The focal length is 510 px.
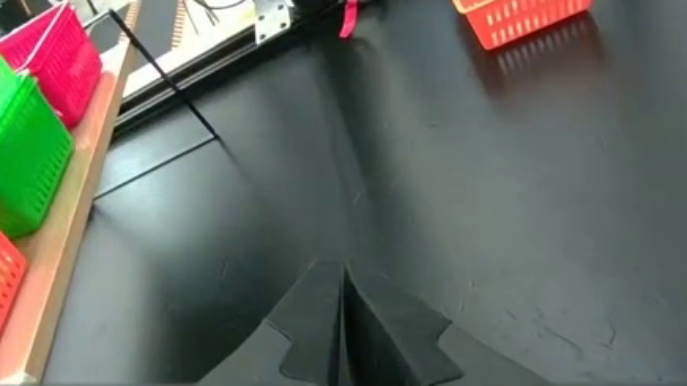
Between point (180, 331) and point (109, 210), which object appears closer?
point (180, 331)

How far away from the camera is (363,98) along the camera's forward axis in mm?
509

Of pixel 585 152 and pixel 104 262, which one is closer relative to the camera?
pixel 585 152

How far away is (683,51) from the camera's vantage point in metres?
0.389

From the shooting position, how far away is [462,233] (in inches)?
14.55

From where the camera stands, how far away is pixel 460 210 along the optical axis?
0.382m

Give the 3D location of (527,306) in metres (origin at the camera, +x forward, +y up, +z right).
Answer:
(0.320, -0.069, 0.110)

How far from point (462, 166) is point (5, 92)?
1.106 feet

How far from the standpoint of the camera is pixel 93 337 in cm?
45.7

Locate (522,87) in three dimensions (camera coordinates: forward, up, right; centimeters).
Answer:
(43.0, 8.6, 14.4)

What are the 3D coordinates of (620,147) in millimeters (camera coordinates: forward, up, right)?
(361, 31, 185)

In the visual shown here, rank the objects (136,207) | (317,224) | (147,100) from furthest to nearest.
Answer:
(147,100) > (136,207) > (317,224)

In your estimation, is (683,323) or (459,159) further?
(459,159)

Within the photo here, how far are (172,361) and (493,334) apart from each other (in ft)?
0.820

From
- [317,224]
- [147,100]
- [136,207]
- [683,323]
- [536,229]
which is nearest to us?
[683,323]

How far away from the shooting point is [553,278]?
12.78 inches

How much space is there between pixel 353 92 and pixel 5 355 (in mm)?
377

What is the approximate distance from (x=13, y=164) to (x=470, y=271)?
0.312m

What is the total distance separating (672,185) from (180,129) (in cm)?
50.6

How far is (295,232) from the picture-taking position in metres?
0.436

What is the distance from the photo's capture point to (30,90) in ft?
1.151

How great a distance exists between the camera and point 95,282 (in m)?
0.506

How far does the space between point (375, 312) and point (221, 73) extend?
62.4 centimetres
